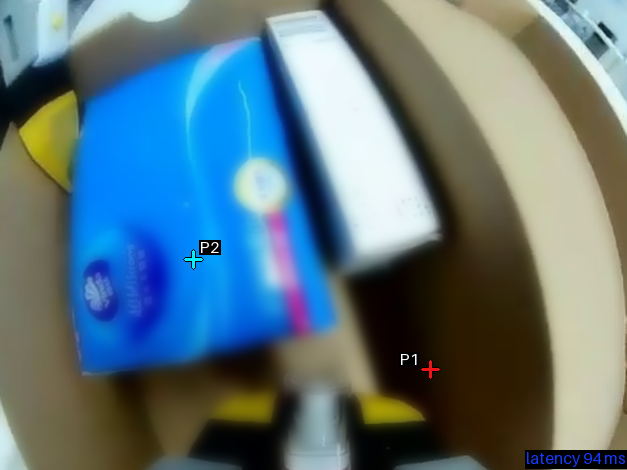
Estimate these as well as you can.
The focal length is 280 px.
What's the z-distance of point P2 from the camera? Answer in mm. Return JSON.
{"value_mm": 73}
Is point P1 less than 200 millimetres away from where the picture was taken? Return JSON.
{"value": true}
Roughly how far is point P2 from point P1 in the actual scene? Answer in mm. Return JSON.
{"value_mm": 106}
